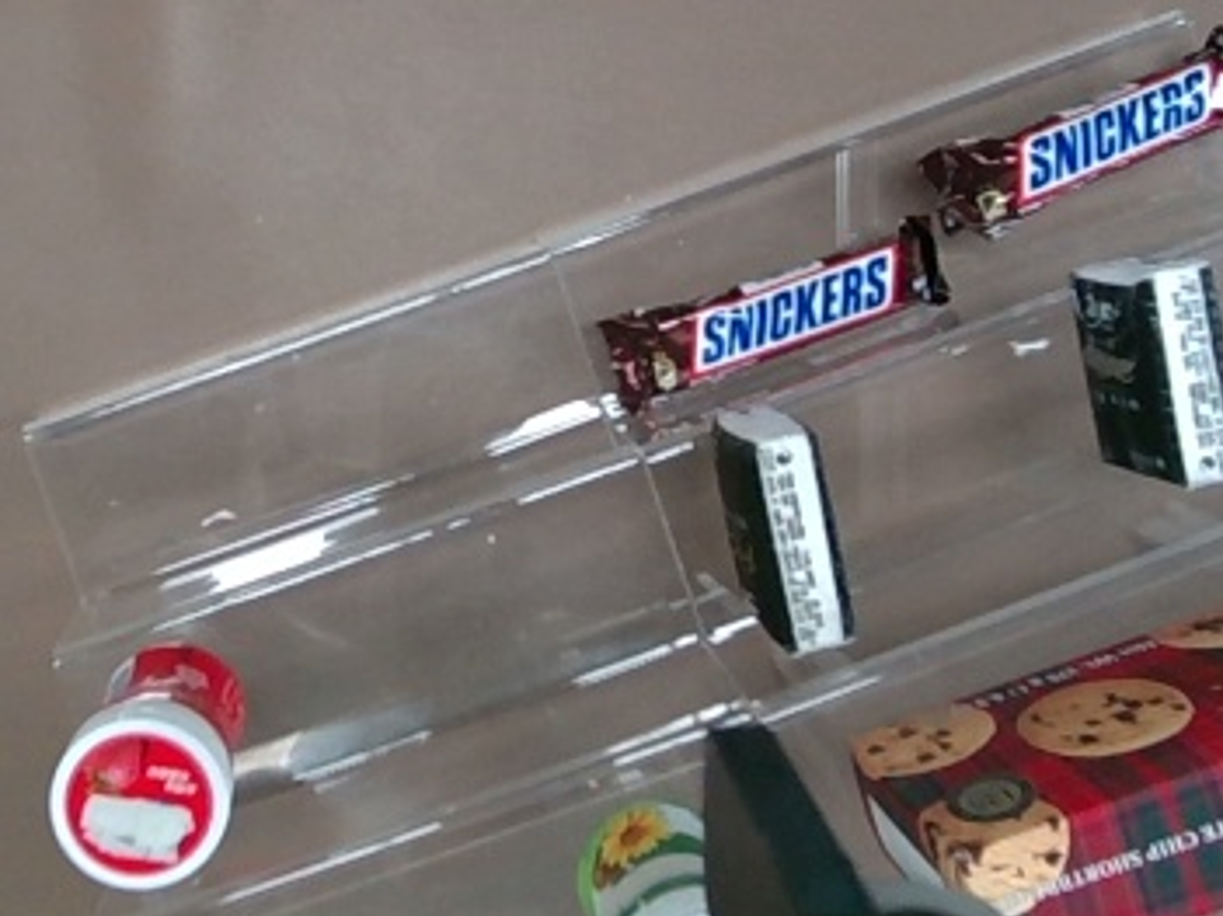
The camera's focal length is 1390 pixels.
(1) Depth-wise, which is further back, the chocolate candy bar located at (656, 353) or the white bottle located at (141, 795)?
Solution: The chocolate candy bar.
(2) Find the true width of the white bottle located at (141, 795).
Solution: About 2.0 inches.
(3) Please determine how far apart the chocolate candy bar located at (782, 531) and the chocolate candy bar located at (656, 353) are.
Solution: About 3.3 inches.
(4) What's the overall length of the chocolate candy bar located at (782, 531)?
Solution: About 3.1 inches.
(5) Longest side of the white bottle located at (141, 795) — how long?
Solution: About 3.0 inches.
